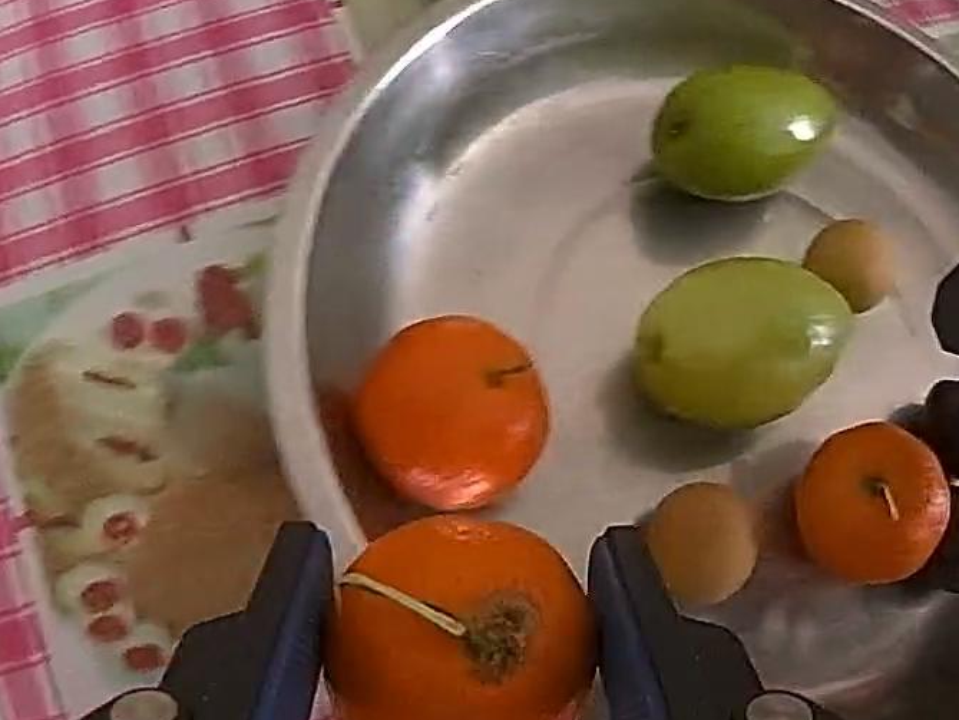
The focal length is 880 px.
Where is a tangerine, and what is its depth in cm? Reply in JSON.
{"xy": [453, 395], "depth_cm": 16.8}
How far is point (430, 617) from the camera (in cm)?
9.4
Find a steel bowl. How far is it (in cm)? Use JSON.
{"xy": [478, 175], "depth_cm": 22.6}
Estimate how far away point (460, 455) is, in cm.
16.7
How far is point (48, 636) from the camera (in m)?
0.17
